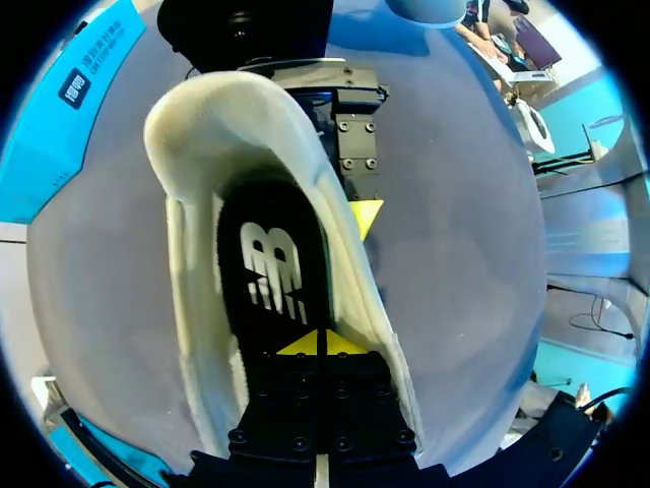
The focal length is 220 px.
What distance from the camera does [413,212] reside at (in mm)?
166

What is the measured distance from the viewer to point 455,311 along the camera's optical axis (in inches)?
6.73

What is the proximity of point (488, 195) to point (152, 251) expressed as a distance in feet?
1.089

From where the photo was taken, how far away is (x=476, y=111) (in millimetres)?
185

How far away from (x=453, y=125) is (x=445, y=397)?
0.304 meters

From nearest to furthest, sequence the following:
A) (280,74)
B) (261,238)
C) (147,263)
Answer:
(280,74), (261,238), (147,263)

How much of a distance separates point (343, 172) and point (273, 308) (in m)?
0.082

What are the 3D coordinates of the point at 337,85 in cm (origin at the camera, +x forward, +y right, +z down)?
(8.1, 0.7, -7.7)

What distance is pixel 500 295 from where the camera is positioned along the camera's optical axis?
0.593ft

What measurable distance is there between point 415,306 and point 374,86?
16.2cm

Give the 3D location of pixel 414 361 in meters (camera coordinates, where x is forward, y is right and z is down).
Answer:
(0.165, 0.084, 0.103)

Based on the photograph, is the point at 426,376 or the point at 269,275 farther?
the point at 426,376

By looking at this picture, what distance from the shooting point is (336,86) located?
8.1 centimetres

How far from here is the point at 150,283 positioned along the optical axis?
0.137m

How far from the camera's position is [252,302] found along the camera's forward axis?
114 millimetres

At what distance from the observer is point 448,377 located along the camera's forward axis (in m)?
0.170

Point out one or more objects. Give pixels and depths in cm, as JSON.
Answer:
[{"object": "insole", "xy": [266, 276], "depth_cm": 11.5}]

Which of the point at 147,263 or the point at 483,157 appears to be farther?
the point at 483,157
